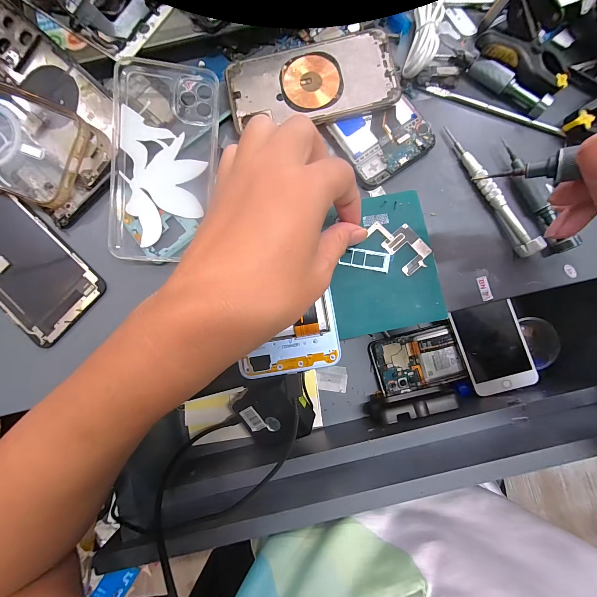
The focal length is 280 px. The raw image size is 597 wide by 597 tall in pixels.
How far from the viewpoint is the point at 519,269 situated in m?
0.231

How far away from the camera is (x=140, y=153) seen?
0.229m

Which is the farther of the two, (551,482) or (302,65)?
(551,482)

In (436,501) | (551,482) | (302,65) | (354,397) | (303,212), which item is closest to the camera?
(303,212)

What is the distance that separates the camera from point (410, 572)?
0.214 meters

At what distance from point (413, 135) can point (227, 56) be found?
7.30 inches

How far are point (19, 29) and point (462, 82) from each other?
0.388 meters

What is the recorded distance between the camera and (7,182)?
0.240 meters

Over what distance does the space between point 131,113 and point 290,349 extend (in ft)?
0.754

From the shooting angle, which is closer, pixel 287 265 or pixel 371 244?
pixel 287 265

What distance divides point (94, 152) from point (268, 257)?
224 mm

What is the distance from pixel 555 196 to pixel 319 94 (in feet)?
0.618

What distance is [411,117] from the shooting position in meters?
0.235

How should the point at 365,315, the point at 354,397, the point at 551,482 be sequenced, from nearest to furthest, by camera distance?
the point at 365,315 → the point at 354,397 → the point at 551,482

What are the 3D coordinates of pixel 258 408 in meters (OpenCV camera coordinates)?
(-0.048, 0.133, 0.332)

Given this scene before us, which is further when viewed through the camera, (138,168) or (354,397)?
(354,397)

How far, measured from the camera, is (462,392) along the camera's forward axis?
1.189ft

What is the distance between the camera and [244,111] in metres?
0.234

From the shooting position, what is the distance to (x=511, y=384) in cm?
34.6

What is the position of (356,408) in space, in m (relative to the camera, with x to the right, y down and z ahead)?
(0.079, 0.151, 0.379)

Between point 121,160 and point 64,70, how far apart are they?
9.5 centimetres

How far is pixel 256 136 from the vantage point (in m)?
0.159

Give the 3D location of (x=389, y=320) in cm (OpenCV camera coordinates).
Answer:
(7.0, 1.7, 21.4)
